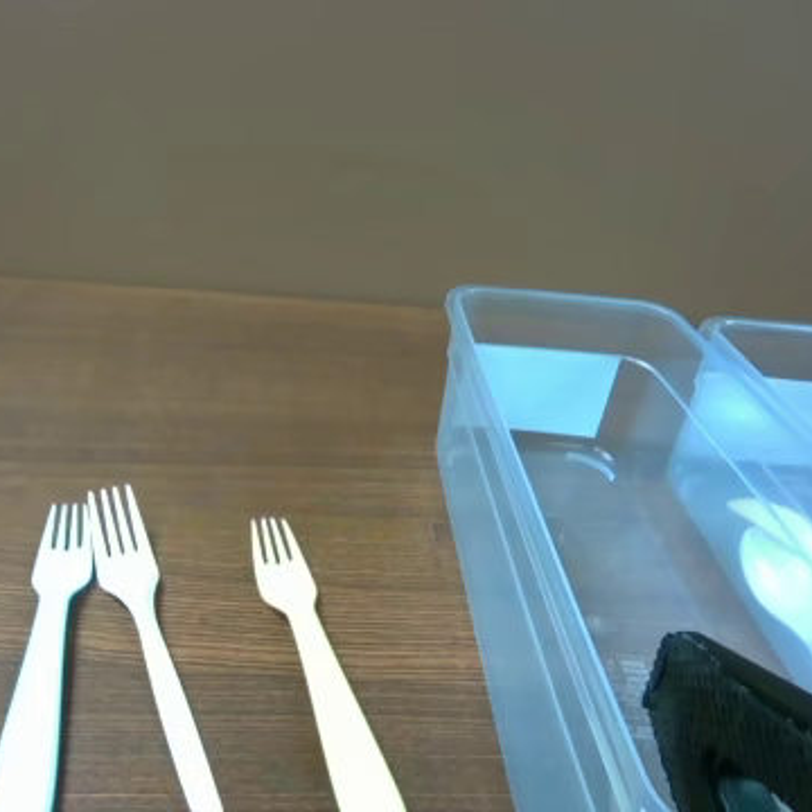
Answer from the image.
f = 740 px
Tool tip moves 10 cm along its heading. Still short of the container at pixel [659, 517] afterwards? Answer: yes
is the gripper right of the container at pixel [659, 517] Answer: no
